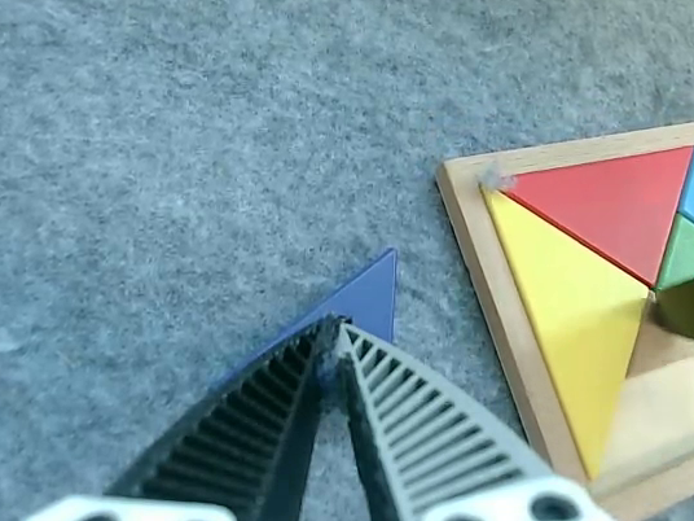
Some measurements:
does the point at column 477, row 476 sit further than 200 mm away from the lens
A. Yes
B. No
B
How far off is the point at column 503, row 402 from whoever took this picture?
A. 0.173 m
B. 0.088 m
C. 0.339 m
A
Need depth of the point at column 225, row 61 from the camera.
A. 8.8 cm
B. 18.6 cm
B
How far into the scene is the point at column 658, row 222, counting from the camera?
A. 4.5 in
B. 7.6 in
B
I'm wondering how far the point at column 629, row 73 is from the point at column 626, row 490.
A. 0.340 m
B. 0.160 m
B
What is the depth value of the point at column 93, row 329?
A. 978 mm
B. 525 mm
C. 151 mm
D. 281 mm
C
